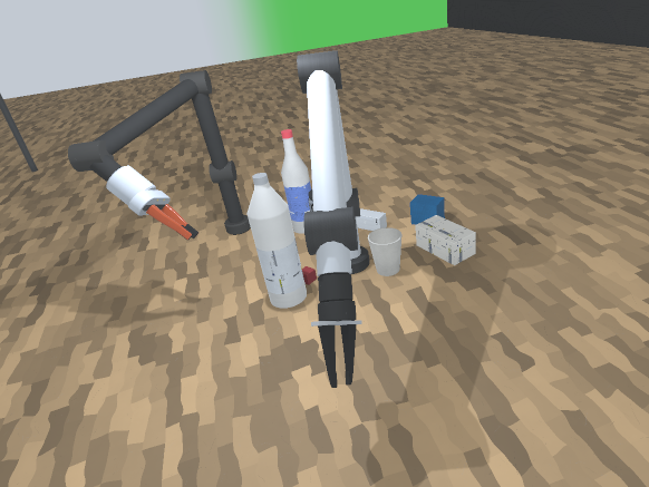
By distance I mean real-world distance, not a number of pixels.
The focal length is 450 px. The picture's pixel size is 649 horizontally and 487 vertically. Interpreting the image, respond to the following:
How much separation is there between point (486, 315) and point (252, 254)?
66.8 centimetres

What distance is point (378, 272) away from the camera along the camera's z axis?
1115mm

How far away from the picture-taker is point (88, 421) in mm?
868

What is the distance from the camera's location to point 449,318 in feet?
3.077

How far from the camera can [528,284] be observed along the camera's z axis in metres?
0.987

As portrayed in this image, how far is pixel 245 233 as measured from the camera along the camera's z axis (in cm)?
142.2

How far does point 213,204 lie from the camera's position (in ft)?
5.444

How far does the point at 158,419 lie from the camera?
84.3 cm

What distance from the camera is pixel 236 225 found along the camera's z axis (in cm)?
140.5

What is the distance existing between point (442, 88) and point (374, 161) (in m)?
1.216

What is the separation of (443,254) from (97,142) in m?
0.818

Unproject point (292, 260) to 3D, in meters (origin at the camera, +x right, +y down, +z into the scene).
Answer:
(-0.068, 0.036, 1.016)

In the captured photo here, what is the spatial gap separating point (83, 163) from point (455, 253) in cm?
84.7

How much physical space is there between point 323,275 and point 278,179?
114.2cm

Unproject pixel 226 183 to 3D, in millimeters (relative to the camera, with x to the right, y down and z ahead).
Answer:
(-282, -177, 1354)

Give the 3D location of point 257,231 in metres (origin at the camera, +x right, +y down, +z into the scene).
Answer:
(-0.139, -0.026, 0.971)

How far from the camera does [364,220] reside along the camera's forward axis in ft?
4.296

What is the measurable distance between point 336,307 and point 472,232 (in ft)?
1.847
